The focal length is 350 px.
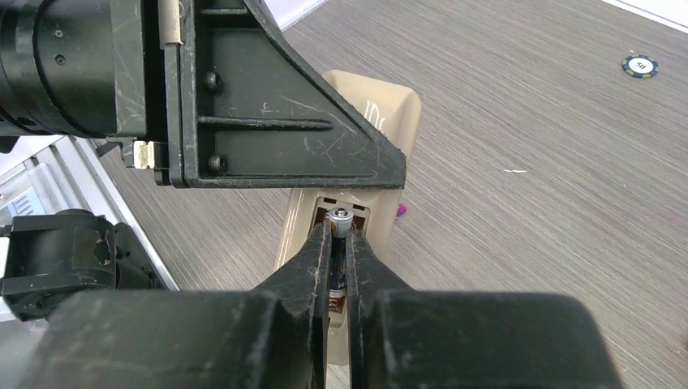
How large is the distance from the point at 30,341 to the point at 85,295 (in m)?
0.507

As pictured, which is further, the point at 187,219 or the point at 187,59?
the point at 187,219

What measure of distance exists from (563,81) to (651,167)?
150 millimetres

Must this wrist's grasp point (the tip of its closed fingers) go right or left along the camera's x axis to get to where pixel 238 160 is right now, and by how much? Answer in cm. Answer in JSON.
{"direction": "left", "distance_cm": 3.9}

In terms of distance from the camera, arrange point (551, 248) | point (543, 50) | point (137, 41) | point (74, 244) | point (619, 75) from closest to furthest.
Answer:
point (137, 41) < point (74, 244) < point (551, 248) < point (619, 75) < point (543, 50)

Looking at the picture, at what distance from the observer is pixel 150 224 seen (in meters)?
0.441

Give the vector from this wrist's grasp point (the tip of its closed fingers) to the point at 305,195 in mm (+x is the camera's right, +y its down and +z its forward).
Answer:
(-15, -17, 5)

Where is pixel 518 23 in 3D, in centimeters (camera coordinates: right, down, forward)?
(25.8, -26.0, 52.3)

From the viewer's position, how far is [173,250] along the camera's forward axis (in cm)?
42.1

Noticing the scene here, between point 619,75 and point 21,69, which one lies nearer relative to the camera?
point 21,69

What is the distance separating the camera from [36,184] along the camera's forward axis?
492mm

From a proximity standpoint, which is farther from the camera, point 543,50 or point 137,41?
point 543,50

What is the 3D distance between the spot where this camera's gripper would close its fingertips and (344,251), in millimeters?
13

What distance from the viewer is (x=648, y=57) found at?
1.506 feet

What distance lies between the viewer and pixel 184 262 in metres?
0.410

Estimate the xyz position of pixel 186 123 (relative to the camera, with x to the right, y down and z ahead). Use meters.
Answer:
(-0.055, -0.025, 0.119)

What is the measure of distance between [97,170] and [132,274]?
0.219m

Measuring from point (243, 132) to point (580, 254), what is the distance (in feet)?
1.204

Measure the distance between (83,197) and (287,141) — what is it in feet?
1.559

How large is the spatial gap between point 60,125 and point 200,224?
0.306 metres

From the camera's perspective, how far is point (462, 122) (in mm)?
451

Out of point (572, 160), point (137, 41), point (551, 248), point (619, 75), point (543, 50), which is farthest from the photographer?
point (543, 50)

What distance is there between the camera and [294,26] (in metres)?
0.585

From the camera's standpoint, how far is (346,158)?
0.138 m

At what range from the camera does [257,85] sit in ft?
0.437

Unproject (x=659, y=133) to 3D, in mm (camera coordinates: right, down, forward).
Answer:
(368, -73, 408)

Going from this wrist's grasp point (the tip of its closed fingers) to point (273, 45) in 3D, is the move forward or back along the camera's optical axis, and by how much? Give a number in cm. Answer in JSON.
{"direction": "back", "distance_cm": 1.8}
